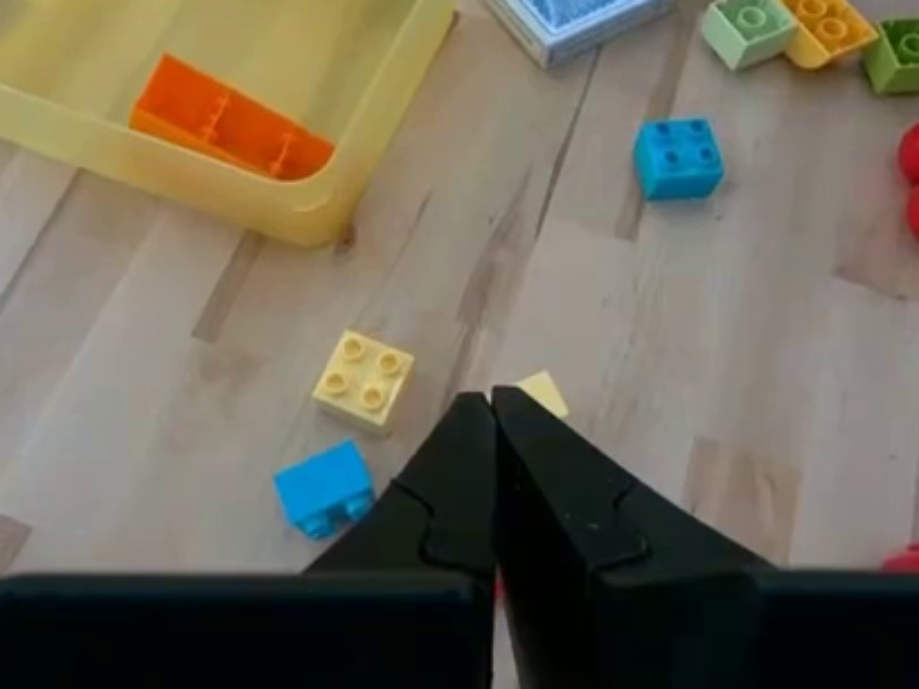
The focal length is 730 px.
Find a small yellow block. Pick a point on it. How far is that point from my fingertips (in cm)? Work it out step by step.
Where the fingertips would meet: pixel (490, 418), depth ≈ 11.0 cm
Small yellow block: pixel (363, 377), depth ≈ 29.5 cm
Ahead = object depth - fingertip depth = 29.5 - 11.0 = 18.5 cm
Right of the fingertips ≈ -3.4 cm
Down from the fingertips ≈ 1.6 cm
Distance = sqrt(ahead^2 + right^2 + down^2) = sqrt(18.5^2 + (-3.4)^2 + 1.6^2) = 18.9 cm
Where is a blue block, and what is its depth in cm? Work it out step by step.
Position in the image: (674, 151)
Edge pixels: (636, 163), (719, 156)
Apparent size = sqrt((719 - 636)^2 + (163 - 156)^2) = 83 px
Real size ≈ 3.7 cm
Depth = focal length * real size / apparent size = 730 * 3.7 / 83 = 32.5 cm
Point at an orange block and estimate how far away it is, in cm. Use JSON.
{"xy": [194, 113], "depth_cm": 31.2}
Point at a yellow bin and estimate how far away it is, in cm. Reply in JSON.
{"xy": [19, 5], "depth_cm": 41.1}
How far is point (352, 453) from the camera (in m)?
0.270
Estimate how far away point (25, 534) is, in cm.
29.0
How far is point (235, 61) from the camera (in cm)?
39.1
